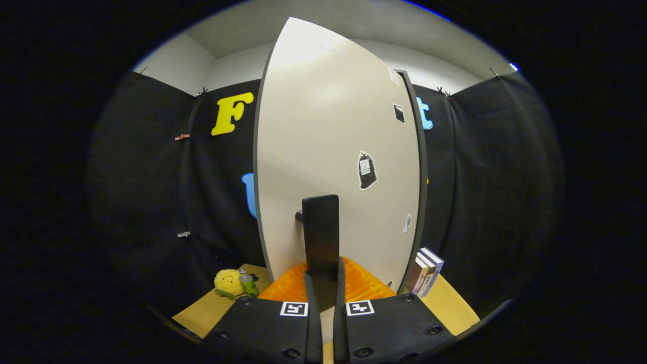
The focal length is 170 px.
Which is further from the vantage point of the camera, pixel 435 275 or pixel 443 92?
pixel 443 92

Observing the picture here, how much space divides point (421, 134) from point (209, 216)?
104.2 cm

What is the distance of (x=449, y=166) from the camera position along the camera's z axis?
86.3 centimetres

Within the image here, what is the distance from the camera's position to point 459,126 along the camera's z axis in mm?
771

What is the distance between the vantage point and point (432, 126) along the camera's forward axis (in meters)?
0.842

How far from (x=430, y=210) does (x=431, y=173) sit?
27.2cm

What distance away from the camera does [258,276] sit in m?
0.696

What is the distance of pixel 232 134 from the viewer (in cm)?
77.3

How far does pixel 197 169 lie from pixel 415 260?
1196mm

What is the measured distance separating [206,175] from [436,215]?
1417 mm

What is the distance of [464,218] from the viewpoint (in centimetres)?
77.9

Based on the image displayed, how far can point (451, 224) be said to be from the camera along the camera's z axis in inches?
34.65

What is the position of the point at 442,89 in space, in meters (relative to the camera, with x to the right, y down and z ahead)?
(0.891, -0.878, 0.812)

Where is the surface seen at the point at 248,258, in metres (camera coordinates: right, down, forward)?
(-0.457, 0.458, 0.796)

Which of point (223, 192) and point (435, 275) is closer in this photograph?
point (435, 275)

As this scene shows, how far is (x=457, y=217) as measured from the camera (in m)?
0.834

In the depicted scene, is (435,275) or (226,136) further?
(226,136)
